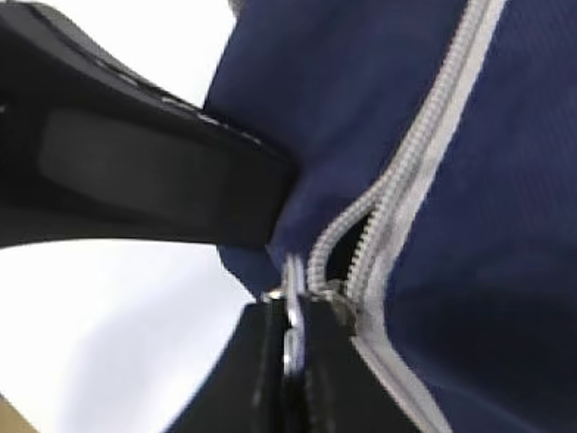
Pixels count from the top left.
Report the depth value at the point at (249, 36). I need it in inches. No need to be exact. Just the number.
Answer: 7
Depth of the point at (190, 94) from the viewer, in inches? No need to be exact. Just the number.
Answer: 18
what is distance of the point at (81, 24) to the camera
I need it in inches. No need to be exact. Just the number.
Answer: 21
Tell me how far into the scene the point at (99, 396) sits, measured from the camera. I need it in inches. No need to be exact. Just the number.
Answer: 16
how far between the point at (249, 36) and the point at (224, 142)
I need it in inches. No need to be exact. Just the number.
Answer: 1
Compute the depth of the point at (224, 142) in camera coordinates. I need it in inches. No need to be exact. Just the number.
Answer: 7
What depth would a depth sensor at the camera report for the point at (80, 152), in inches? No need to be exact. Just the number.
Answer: 7
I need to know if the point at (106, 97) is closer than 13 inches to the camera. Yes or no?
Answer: yes
